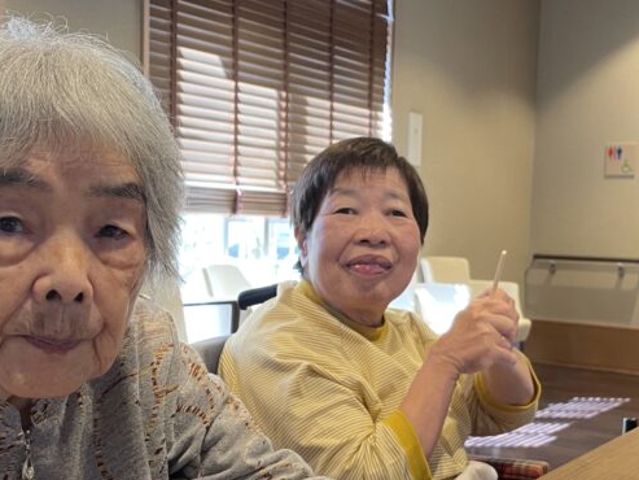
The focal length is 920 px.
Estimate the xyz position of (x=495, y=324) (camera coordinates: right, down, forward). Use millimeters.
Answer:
(312, 150, 1613)

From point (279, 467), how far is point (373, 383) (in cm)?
57

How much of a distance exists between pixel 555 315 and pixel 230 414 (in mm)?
6608

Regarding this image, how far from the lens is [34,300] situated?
0.86m

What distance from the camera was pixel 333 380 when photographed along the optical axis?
1.55 metres

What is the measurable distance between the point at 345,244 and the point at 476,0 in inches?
210

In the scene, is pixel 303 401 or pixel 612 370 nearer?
pixel 303 401

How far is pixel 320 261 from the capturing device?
174 centimetres

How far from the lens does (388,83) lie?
5.85 m

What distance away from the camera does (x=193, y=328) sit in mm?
4545

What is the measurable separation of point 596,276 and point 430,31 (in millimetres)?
2423

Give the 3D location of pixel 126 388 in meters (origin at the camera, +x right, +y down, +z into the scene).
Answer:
(-0.22, 0.17, 1.04)

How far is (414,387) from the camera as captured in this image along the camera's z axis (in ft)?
5.06

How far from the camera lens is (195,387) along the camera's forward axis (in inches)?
45.1

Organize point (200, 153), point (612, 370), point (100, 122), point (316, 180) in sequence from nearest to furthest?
point (100, 122) < point (316, 180) < point (200, 153) < point (612, 370)

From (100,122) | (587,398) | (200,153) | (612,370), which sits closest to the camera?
(100,122)

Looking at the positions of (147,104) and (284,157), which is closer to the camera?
(147,104)

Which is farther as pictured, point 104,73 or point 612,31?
point 612,31

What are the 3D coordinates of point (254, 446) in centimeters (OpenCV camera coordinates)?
(-8, 26, 114)

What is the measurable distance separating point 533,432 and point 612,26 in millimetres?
3751

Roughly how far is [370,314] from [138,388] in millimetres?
786

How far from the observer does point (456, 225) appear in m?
6.53

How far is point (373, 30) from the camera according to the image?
18.8 feet
